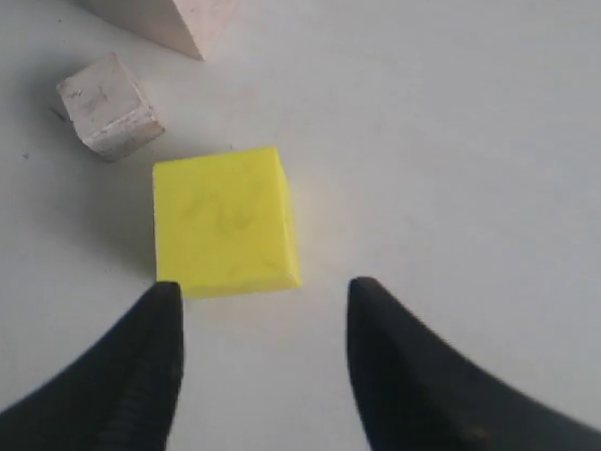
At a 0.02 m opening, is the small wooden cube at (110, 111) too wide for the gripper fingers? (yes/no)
Yes
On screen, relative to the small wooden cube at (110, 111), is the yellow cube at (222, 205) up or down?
Down
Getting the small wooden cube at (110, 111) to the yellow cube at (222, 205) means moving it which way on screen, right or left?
Right
